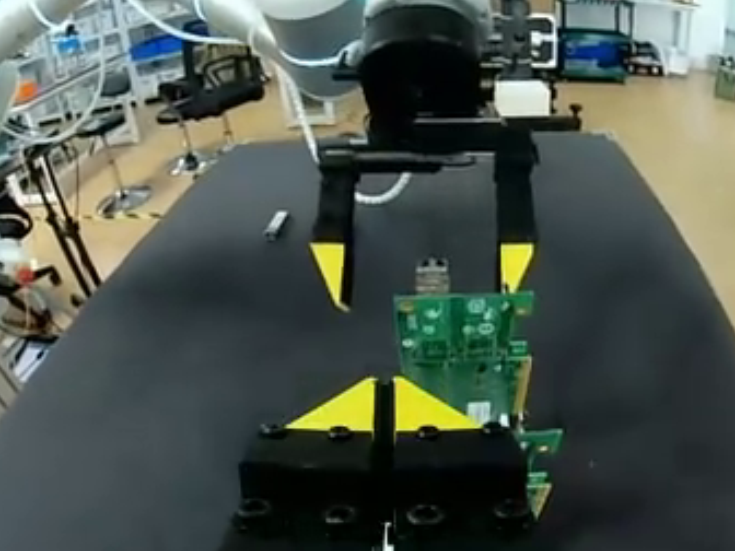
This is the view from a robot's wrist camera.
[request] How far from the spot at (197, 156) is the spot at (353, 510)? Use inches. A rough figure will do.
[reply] 124in
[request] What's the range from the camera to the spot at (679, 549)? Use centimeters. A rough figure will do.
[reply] 20cm
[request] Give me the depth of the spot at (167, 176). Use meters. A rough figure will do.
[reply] 2.77m
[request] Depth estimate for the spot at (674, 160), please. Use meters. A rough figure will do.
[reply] 2.06m
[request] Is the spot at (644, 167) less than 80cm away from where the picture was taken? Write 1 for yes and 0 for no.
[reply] 0
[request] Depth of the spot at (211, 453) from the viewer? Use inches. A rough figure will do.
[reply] 13in
